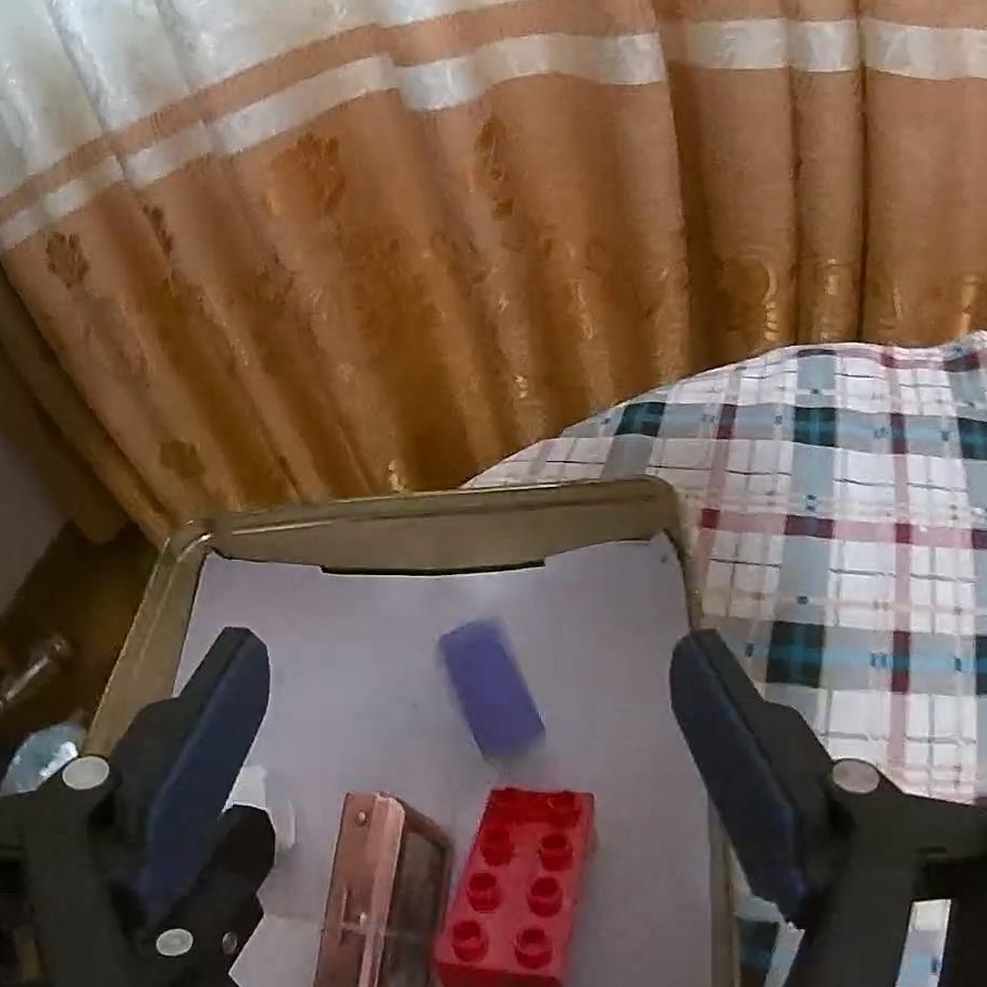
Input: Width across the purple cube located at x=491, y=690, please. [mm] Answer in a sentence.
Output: The real-world width of the purple cube located at x=491, y=690 is close to 21mm.
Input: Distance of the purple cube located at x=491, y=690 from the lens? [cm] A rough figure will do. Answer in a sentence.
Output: Relative to the camera, the purple cube located at x=491, y=690 sits at a depth of 20cm.
